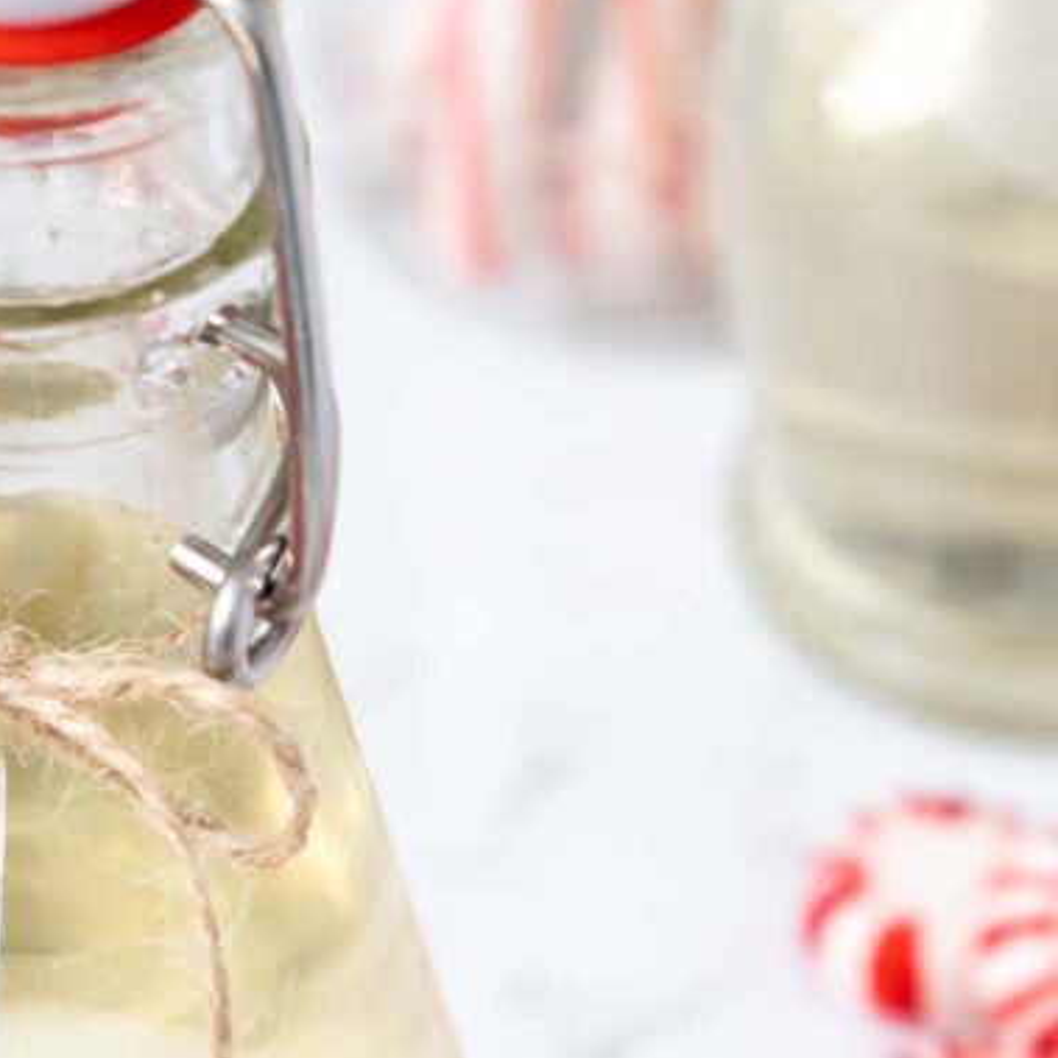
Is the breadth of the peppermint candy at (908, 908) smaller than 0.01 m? No.
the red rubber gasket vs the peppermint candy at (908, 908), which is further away The peppermint candy.
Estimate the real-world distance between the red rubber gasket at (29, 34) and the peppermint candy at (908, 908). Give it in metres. 0.231 m.
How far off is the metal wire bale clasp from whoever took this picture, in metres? 0.434 m.
